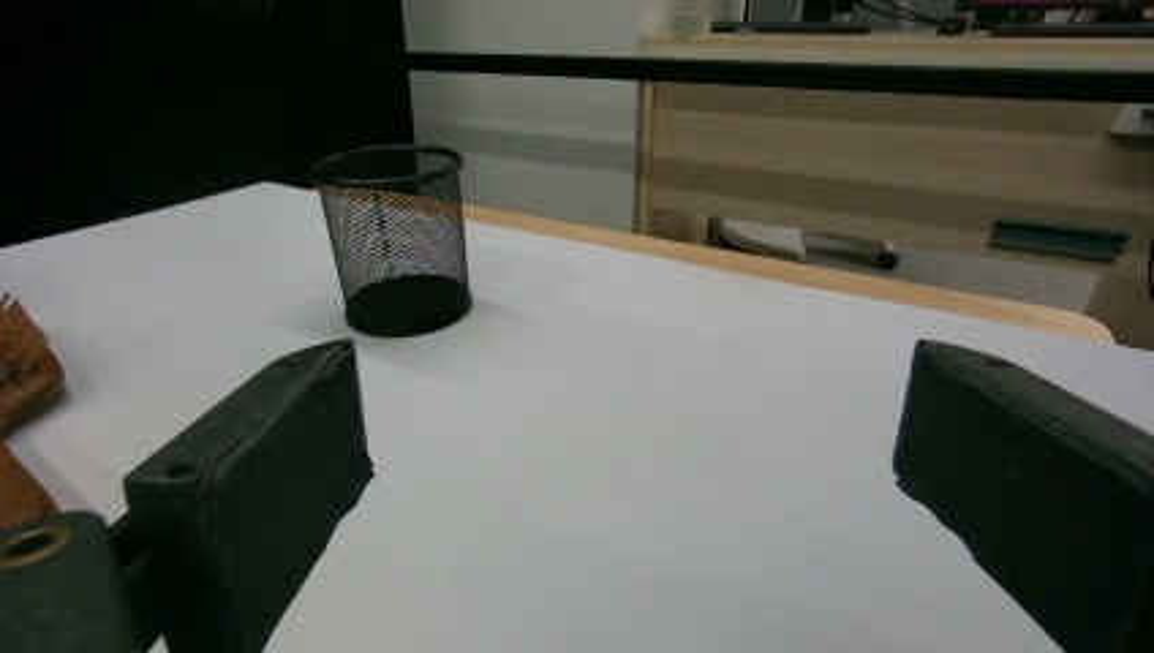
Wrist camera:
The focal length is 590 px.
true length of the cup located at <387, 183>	5.0 inches
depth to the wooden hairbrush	11.6 inches
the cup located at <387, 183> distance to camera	12.5 inches
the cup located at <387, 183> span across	3.0 inches
